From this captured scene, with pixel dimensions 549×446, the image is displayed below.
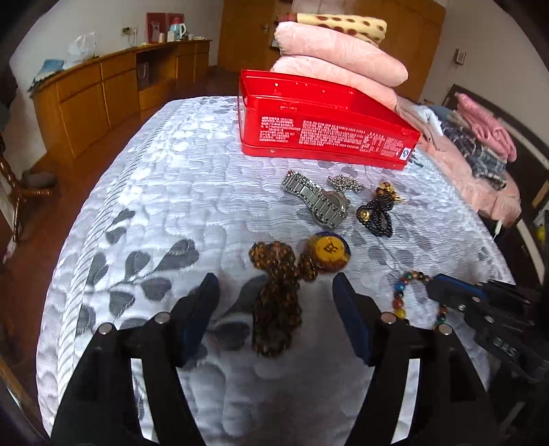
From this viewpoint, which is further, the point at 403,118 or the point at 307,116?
the point at 403,118

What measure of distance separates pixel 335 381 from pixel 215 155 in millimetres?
229

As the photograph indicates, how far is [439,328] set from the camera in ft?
0.191

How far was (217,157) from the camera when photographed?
0.214 metres

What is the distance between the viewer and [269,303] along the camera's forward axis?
0.371 ft

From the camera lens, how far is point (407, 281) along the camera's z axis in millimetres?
143

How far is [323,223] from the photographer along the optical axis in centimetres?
16.9

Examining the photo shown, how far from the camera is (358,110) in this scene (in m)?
0.369

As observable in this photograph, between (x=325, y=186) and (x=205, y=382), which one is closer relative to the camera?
(x=205, y=382)

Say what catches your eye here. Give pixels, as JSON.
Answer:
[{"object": "brown bead necklace", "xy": [276, 292]}]

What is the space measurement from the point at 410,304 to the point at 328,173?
0.160 metres

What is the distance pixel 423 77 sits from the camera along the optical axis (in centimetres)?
210.3

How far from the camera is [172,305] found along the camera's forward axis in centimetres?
10.8

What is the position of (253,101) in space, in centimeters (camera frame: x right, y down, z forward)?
(-2.2, -11.9, 17.7)

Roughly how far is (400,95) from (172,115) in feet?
11.945

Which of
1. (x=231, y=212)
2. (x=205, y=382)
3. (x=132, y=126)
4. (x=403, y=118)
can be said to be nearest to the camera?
(x=205, y=382)

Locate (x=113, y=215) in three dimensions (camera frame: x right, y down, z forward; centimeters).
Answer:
(-13.9, -0.8, 14.1)

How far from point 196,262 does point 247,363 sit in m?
0.071
